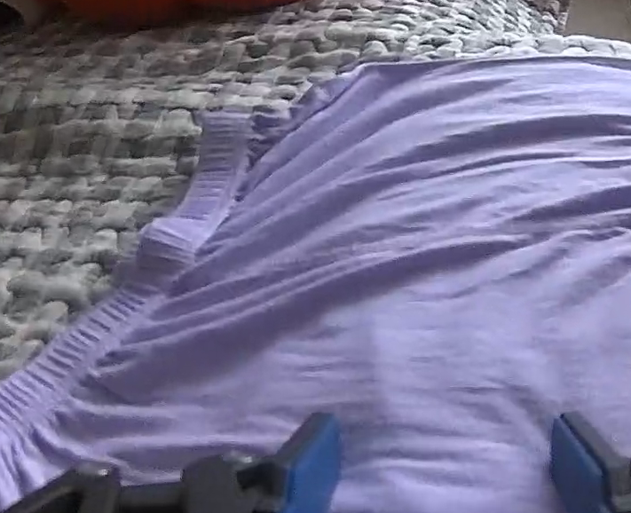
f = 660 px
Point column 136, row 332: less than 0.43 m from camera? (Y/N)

Y

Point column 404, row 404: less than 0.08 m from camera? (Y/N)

N

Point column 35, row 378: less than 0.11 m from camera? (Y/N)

N

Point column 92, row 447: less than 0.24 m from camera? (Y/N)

Y

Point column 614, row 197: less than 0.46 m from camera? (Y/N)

Y

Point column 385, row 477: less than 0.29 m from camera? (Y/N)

Y

